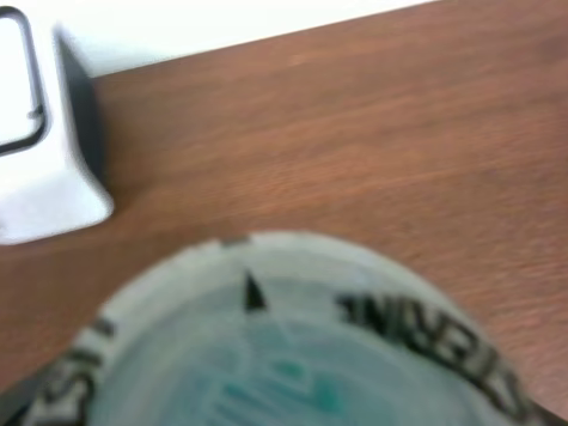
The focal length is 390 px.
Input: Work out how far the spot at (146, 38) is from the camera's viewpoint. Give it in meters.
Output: 0.290 m
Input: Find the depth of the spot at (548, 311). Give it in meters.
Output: 0.211 m
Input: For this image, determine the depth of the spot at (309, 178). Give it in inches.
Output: 10.0 in
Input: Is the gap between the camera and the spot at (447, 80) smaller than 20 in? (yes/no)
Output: Yes
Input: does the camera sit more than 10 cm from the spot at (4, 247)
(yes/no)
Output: Yes
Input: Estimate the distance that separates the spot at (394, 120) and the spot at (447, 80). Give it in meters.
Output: 0.050 m
